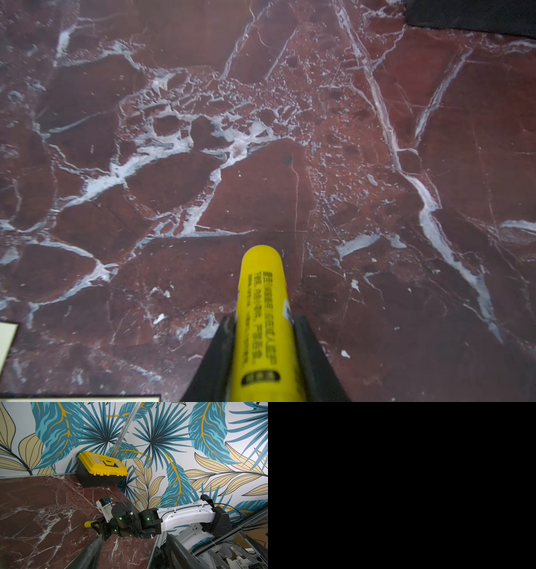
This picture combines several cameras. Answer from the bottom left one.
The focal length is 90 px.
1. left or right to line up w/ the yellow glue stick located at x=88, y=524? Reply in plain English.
The yellow glue stick located at x=88, y=524 lies to the gripper's left.
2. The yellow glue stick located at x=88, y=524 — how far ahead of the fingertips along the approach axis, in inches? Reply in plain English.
Projected onto the approach axis, the distance from the fingertips to the yellow glue stick located at x=88, y=524 comes to 10 in.
